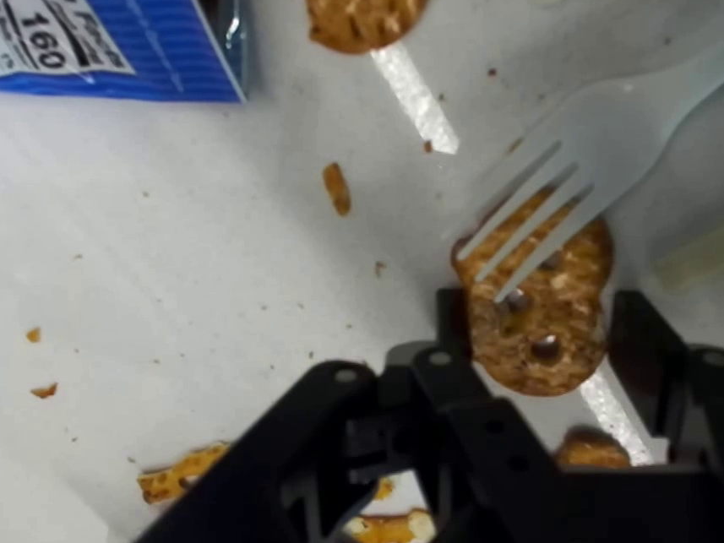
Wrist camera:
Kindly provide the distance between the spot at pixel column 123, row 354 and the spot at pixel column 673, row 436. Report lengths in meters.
about 0.155 m

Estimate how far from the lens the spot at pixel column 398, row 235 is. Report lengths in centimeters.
about 16.5 cm

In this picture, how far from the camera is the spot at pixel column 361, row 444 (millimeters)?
about 116 mm

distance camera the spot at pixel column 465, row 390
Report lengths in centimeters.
about 11.2 cm

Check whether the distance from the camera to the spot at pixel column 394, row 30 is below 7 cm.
no

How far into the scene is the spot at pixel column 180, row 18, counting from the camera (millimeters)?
about 131 mm

